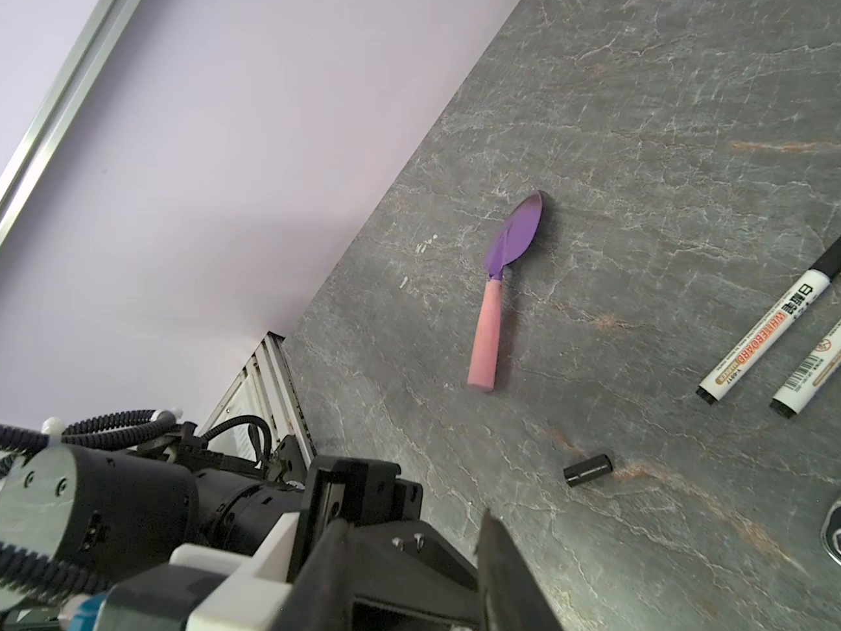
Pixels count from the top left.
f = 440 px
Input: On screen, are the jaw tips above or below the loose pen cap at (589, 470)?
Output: below
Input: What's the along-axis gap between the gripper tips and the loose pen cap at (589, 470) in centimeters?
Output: about 17.5 cm
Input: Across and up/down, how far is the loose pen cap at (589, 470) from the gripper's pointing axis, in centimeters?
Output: right: 13.1 cm; down: 16.3 cm
